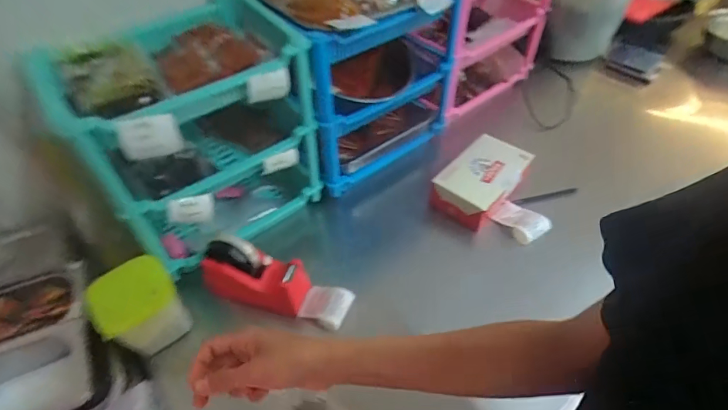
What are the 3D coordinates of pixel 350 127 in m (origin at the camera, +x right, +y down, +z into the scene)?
(-0.024, -0.134, 0.713)

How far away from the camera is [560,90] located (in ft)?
3.155

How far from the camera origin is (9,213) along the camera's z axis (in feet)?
1.960

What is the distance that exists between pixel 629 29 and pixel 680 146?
35.4 centimetres

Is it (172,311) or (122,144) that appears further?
(172,311)

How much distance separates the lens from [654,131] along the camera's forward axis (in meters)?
1.075

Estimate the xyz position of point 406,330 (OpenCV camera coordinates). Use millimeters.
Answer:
(84, 247, 817)

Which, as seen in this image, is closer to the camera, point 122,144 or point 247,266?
point 122,144

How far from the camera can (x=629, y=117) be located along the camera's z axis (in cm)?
100.9

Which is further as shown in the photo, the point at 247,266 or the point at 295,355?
the point at 247,266

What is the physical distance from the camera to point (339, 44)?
23.17 inches

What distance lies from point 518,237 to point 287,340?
1.596 feet

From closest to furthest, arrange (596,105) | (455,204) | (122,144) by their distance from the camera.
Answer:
(122,144), (455,204), (596,105)

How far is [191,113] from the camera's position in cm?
54.5

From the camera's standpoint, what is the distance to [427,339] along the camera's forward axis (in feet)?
1.236

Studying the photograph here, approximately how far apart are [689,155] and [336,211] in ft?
3.395

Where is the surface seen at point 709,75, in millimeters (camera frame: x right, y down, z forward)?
(897, -336, 1075)

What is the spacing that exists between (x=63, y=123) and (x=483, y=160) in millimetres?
627

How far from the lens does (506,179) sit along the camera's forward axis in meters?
0.751

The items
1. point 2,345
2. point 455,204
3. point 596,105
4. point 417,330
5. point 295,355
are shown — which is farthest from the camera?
point 596,105

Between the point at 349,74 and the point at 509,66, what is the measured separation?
0.422 metres

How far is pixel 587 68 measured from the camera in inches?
38.63

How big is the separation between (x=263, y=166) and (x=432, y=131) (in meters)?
0.372
